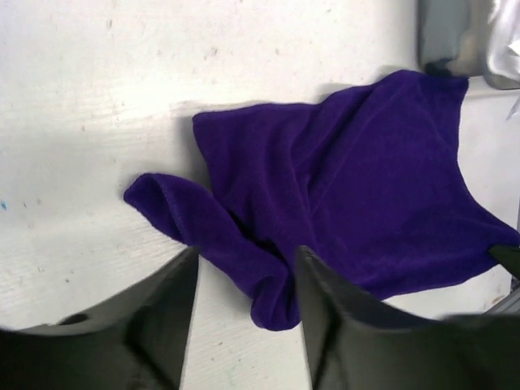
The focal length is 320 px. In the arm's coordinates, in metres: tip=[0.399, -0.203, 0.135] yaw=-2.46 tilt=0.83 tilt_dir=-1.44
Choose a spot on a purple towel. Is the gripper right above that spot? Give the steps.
Purple towel: pixel (351, 176)
Going straight down, the gripper lands at: (190, 214)
Error right in the image ≈ 0.188 m
Error up in the image ≈ 0.016 m
Image right, in the arm's axes = (cos(yaw), sin(yaw)) = (cos(-2.46), sin(-2.46)) = (-0.777, -0.630)
Image up, in the arm's axes = (-sin(yaw), cos(yaw)) = (0.630, -0.777)
Move = error right * image right + error up * image up = 0.188 * (-0.777, -0.630) + 0.016 * (0.630, -0.777) = (-0.136, -0.131) m
Target = tip + move = (0.399, -0.203) + (-0.136, -0.131) = (0.263, -0.334) m
Distance to move = sqrt((-0.136)^2 + (-0.131)^2) = 0.189 m
Lined up (within 0.02 m)? 0.189 >= 0.02, so no
